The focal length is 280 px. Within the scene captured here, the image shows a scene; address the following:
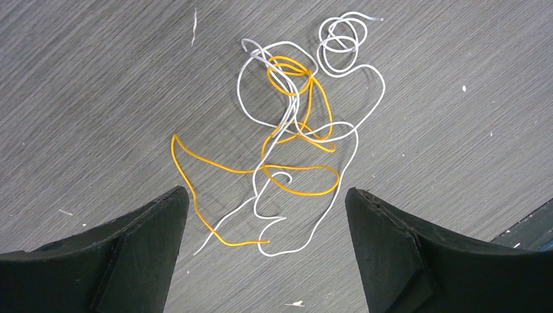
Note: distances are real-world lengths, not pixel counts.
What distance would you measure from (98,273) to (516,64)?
1.134ft

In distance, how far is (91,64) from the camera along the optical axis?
0.664 ft

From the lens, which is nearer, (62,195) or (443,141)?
(62,195)

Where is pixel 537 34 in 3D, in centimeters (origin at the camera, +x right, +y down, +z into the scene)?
(23.4, -11.0, 25.1)

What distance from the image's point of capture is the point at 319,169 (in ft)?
0.858

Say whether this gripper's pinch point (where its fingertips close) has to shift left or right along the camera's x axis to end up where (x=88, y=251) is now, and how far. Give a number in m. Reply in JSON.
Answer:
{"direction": "left", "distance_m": 0.042}

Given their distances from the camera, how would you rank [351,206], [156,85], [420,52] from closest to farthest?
1. [351,206]
2. [156,85]
3. [420,52]

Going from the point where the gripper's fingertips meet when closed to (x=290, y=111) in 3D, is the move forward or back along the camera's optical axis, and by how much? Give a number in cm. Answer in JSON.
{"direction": "forward", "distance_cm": 8.3}

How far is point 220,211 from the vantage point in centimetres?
26.0

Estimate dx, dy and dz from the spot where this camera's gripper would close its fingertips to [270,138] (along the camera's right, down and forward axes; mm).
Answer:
(-2, -34, 94)

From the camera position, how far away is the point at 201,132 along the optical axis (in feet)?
0.761

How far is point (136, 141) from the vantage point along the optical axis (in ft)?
0.742

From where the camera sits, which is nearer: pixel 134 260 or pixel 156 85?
pixel 134 260

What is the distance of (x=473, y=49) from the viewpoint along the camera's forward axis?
0.808ft

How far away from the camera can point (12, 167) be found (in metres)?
0.217

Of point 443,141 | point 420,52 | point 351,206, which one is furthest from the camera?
point 443,141

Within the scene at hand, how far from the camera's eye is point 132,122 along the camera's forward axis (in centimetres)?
22.1

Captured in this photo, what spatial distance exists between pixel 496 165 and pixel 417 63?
0.499 ft

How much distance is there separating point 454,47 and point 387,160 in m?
0.114

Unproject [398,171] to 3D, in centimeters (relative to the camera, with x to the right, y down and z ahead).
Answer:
(12.1, 1.5, 27.7)

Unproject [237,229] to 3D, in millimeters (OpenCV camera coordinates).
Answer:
(-37, 69, 269)

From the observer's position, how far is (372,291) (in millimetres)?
112

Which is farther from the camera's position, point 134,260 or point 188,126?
point 188,126

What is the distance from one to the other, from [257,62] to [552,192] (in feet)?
1.194

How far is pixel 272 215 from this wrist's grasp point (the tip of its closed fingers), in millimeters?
127

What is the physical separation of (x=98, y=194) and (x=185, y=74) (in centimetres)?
12.6

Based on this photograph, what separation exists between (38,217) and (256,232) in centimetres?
18.6
